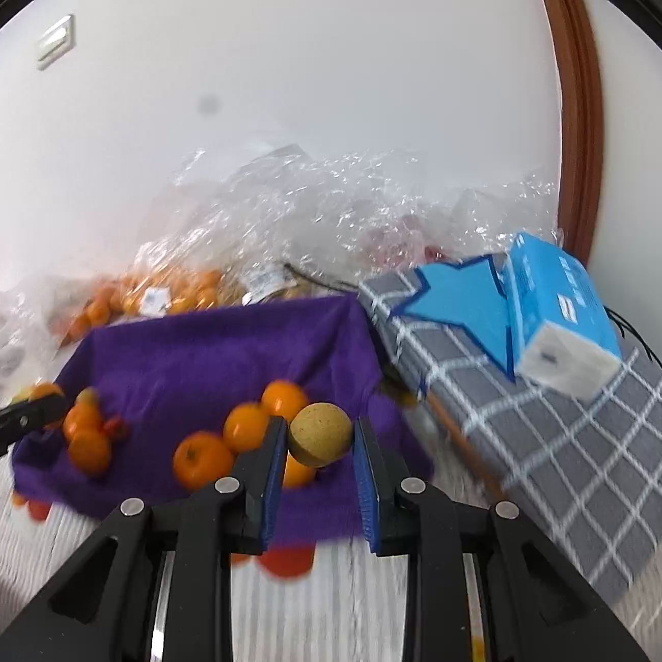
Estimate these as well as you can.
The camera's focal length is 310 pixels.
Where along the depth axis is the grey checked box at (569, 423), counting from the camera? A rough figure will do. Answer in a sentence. The camera sees the grey checked box at (569, 423) at a depth of 171 mm.
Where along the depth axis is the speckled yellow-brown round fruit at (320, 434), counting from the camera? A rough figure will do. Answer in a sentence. The camera sees the speckled yellow-brown round fruit at (320, 434) at a depth of 110 mm.
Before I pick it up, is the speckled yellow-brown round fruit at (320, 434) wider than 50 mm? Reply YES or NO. NO
